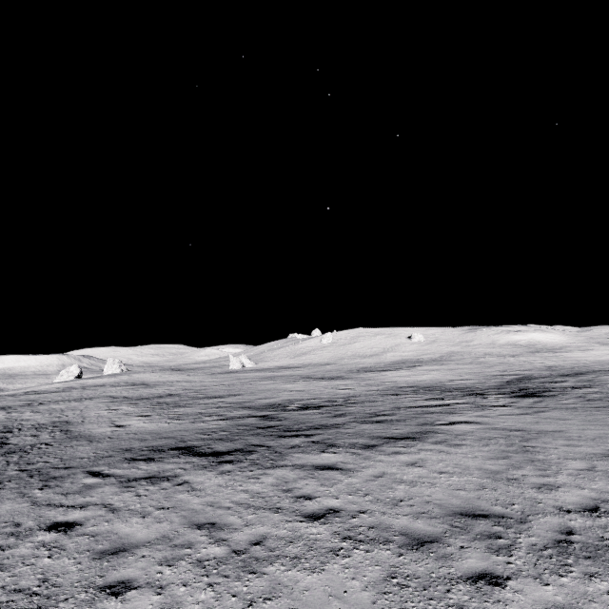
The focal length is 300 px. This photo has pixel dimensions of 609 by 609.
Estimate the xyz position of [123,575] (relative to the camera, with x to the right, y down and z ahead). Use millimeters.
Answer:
(-3095, 4622, 5199)

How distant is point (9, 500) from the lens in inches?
331

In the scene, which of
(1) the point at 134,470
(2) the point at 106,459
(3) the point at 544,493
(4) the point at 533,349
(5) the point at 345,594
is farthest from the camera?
(4) the point at 533,349

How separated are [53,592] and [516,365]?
155ft

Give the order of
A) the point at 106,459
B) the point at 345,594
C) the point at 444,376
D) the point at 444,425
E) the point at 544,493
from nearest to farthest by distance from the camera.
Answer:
the point at 345,594
the point at 544,493
the point at 106,459
the point at 444,425
the point at 444,376

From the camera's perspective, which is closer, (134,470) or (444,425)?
(134,470)

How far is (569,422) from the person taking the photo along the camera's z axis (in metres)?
12.9

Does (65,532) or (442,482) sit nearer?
(65,532)

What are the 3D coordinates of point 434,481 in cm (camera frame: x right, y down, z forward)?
(344, 470, 807)

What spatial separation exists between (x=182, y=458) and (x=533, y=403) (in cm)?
1836

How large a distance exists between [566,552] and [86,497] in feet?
36.0

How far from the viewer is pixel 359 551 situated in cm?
547

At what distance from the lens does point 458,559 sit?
5.12 m

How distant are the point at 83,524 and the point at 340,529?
229 inches

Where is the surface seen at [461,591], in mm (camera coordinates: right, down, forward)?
(2299, 4188, 4445)

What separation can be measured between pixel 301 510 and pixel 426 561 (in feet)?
9.52

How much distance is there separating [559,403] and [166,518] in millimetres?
19706

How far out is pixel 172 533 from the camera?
20.9ft

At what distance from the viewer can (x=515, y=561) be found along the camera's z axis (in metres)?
4.97

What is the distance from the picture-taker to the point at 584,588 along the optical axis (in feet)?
14.3

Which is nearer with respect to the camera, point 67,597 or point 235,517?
point 67,597

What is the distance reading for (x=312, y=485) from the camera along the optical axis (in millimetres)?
8297

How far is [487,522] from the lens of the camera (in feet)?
20.0
